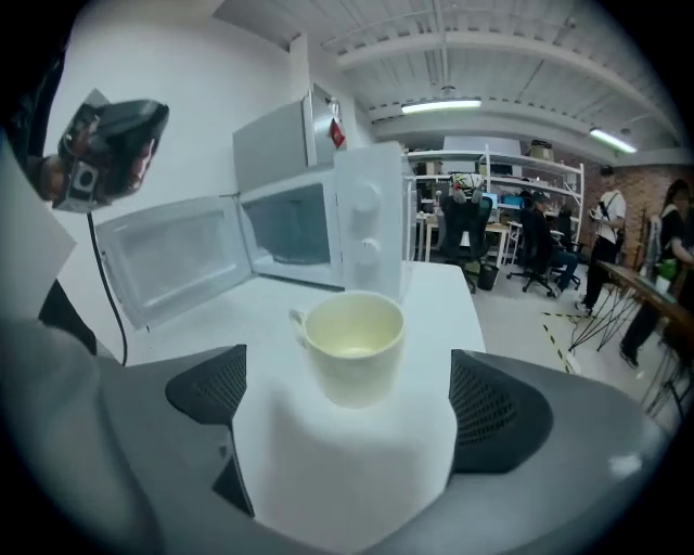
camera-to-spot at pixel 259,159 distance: 27.8 inches.
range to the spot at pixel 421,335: 8.1 inches.
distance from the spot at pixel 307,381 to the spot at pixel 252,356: 3.6 inches.
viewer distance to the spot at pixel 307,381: 6.2 inches.
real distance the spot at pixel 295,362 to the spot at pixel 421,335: 6.7 inches.
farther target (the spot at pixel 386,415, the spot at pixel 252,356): The spot at pixel 252,356.
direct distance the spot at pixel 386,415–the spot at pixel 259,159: 41.3 inches.
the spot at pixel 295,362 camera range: 7.1 inches.
